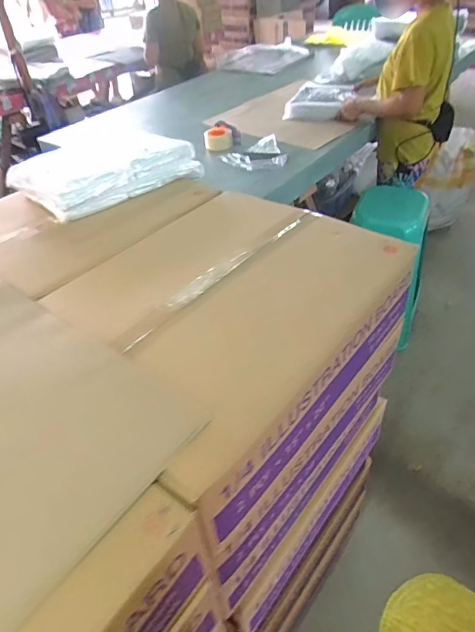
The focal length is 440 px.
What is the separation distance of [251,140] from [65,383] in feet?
5.992

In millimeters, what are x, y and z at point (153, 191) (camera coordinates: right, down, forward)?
(-183, -272, 963)

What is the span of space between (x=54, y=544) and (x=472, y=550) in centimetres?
155.2

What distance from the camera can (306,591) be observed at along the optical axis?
1.098 m

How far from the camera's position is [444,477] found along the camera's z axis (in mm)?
1644

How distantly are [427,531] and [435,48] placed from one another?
71.05 inches

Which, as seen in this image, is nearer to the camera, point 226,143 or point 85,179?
point 85,179

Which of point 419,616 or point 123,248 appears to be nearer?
point 419,616

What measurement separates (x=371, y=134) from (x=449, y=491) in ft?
5.216

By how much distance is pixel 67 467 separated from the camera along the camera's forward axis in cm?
65.5

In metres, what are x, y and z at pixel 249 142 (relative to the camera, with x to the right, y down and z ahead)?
(0.058, -0.843, 2.135)

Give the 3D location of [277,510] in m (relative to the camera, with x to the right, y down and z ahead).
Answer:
(0.059, 0.285, 0.641)

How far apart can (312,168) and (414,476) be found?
1236 millimetres

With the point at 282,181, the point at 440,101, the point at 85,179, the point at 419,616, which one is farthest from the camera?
the point at 440,101

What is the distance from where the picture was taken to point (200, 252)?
76.6 cm

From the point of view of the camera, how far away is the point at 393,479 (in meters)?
1.754

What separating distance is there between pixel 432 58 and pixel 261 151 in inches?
27.45

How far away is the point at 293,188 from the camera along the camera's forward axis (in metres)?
1.553

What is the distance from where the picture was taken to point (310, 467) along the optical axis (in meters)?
0.682

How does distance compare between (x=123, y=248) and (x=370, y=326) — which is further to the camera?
(x=123, y=248)

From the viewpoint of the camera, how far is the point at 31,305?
2.131 ft

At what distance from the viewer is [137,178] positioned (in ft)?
3.024

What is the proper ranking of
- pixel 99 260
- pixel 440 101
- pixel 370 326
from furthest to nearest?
pixel 440 101 > pixel 99 260 > pixel 370 326
